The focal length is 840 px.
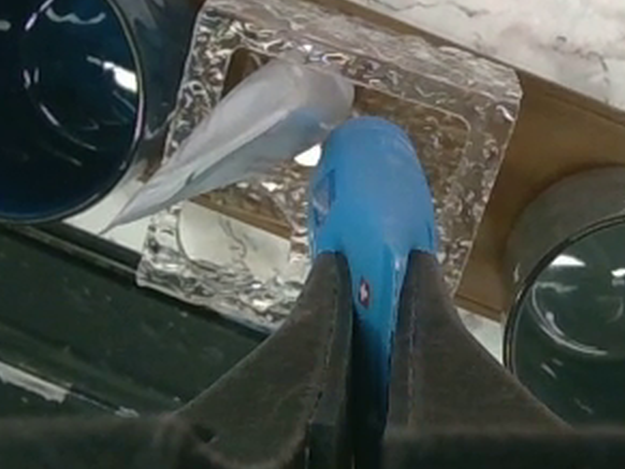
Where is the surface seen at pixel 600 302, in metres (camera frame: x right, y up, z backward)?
(0.117, -0.028, -0.333)

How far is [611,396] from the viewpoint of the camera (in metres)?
0.304

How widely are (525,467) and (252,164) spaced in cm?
16.2

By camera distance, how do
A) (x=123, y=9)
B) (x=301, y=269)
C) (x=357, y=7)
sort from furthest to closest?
(x=357, y=7), (x=301, y=269), (x=123, y=9)

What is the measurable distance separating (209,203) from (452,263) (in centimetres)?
8.0

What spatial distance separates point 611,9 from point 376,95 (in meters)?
0.139

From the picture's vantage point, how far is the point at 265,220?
10.77 inches

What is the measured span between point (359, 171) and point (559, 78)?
8.45 inches

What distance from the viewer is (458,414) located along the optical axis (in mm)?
80

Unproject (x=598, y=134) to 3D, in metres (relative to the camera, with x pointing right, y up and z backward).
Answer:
(0.113, 0.039, -0.320)

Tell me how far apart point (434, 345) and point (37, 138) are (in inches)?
10.52

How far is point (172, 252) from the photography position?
0.283 m

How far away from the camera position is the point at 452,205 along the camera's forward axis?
257mm

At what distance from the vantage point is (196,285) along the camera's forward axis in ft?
0.940

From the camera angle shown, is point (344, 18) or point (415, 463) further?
point (344, 18)

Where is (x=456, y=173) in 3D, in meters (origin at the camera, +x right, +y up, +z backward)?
(0.044, 0.019, -0.254)

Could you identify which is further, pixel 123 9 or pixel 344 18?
pixel 344 18

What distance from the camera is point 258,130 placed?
7.42 inches

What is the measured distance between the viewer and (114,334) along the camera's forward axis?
0.419 metres

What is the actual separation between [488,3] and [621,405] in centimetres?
16.8

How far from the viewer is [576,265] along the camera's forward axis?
1.089 ft

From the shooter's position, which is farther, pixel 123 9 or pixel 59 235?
pixel 59 235

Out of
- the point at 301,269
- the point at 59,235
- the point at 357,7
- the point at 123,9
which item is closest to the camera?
the point at 123,9
